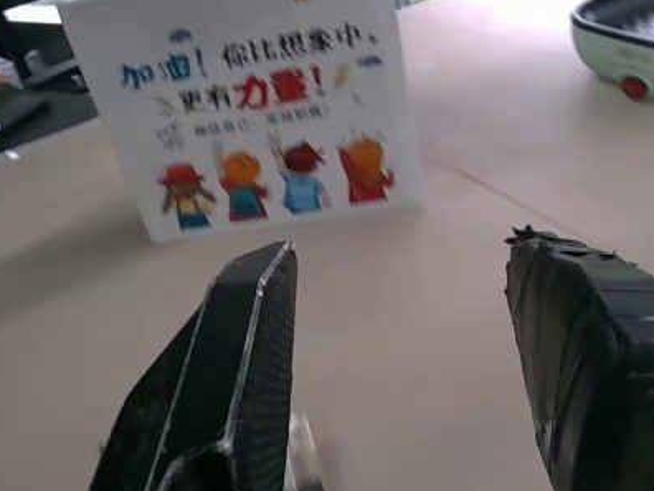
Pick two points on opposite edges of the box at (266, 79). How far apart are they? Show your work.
Physical size: about 15.9 cm
Edges: (100, 111), (400, 54)
Apparent size = sqrt((400 - 100)^2 + (111 - 54)^2) = 305 px
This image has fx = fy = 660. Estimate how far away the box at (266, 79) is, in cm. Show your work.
Depth = focal length * physical size / apparent size = 660 * 15.9 / 305 = 34.4 cm
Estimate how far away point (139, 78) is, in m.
0.333
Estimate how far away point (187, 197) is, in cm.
36.2
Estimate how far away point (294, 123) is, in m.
0.334
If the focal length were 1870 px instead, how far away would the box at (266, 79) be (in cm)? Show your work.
Depth = focal length * physical size / apparent size = 1870 * 15.9 / 305 = 97.5 cm
